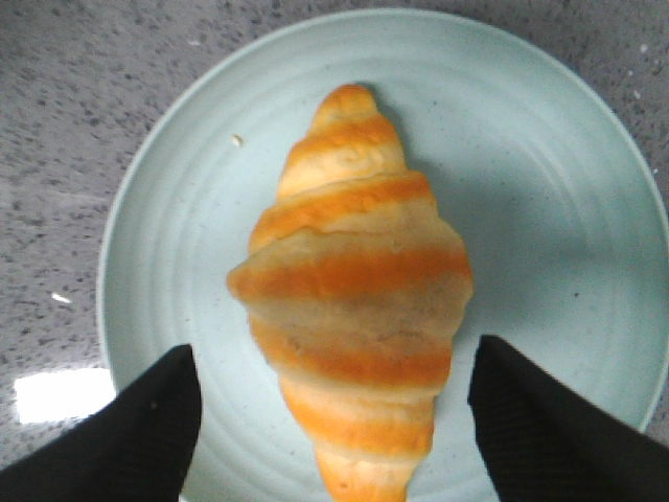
How far does the arm still need to advance before the fingertips are even with the bread in mm? A rough figure will do. Say it as you would aloud. -> Forty-four millimetres.
How far should the hand move laterally to line up with the bread in mm? A rough figure will do. Say it as you would aloud. -> Right: four millimetres.
